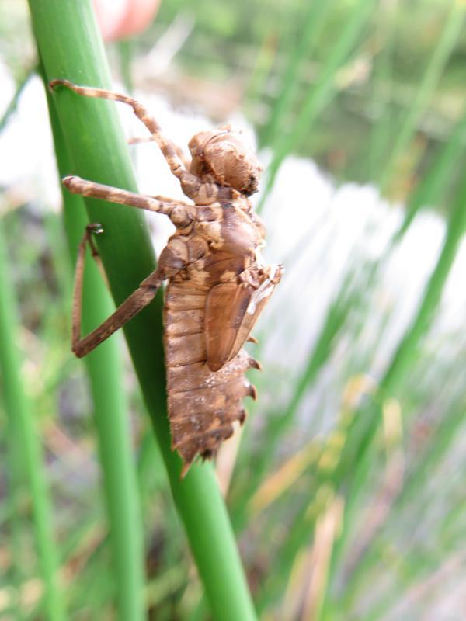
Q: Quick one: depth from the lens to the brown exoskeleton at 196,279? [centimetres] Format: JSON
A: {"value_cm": 5.9}
